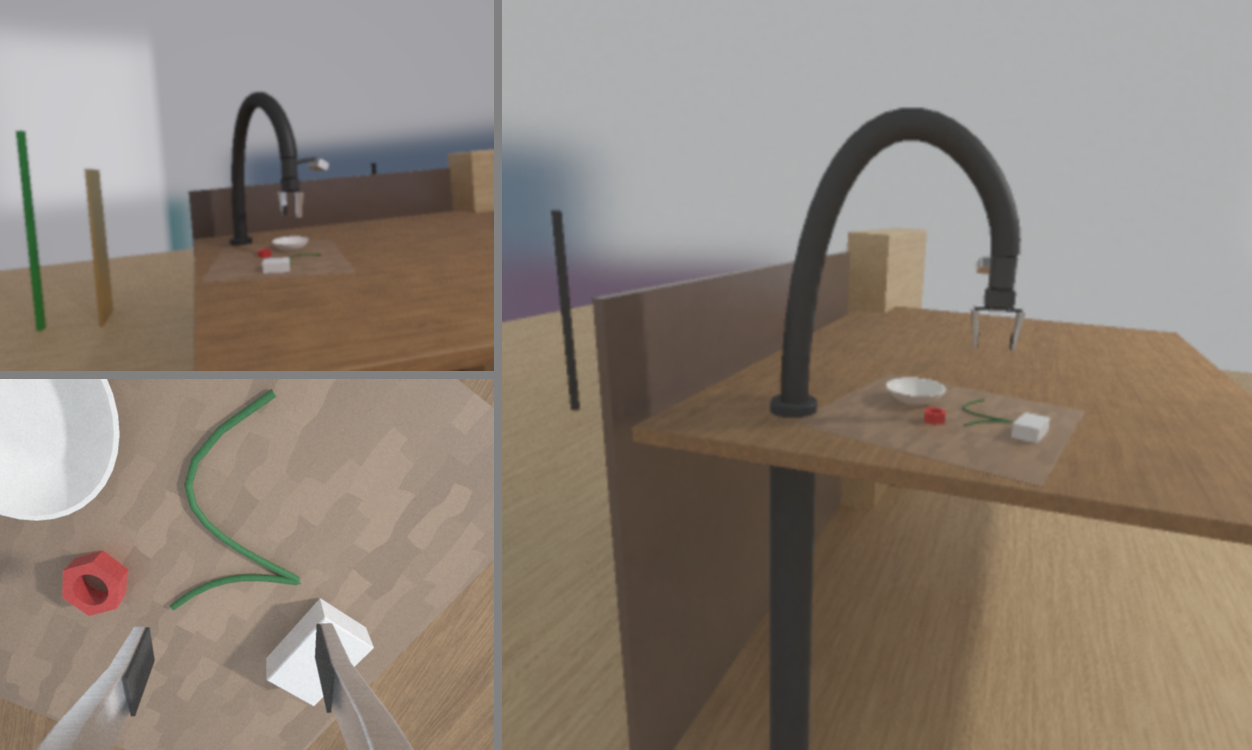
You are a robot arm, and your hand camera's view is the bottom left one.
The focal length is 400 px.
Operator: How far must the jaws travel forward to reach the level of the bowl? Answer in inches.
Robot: approximately 5.1 inches
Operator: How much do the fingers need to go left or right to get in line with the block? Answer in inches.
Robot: 1.6 inches right
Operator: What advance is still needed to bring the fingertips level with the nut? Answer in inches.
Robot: approximately 5.0 inches
